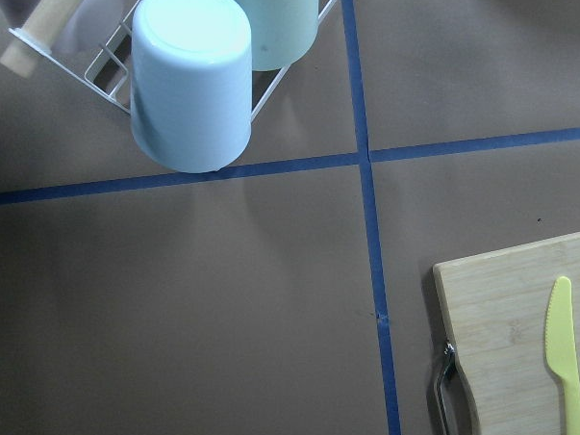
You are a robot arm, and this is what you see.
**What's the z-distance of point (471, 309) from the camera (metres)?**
Somewhere near 0.353 m.

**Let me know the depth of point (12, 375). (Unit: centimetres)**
Roughly 36.7 cm from the viewpoint.

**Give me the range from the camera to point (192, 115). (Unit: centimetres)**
It's roughly 23.5 cm from the lens.

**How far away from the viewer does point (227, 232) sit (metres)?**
The depth is 0.369 m.

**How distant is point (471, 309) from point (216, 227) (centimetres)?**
It's about 21.5 cm.

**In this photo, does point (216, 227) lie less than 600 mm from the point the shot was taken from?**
yep

